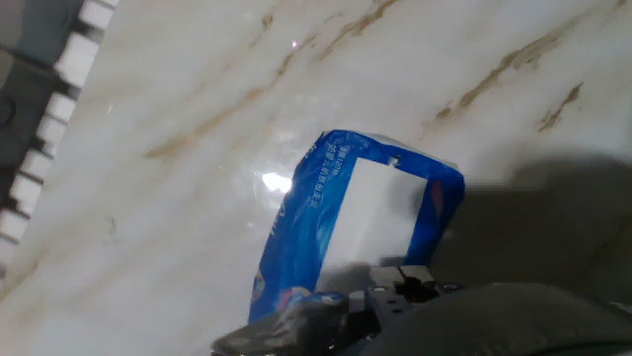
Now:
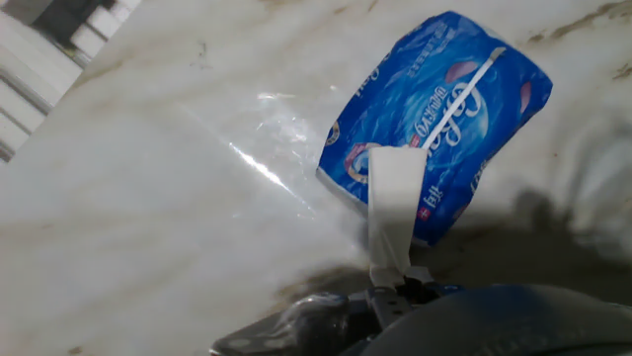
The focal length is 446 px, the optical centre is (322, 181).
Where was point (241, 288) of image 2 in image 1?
out of view
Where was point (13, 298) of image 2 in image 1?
out of view
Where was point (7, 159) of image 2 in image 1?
out of view
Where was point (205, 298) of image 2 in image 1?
out of view
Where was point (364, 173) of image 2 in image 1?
hidden
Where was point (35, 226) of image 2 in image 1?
out of view
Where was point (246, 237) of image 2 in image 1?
out of view
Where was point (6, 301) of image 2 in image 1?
out of view
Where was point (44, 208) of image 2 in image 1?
out of view
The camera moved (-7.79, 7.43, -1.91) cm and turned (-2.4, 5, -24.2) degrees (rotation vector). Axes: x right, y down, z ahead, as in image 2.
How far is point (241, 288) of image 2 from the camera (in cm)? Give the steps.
Match in image 1: out of view, so can't triangulate
Depth: about 33.0 cm
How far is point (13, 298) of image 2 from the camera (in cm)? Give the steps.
Match in image 1: out of view, so can't triangulate
Depth: about 32.9 cm
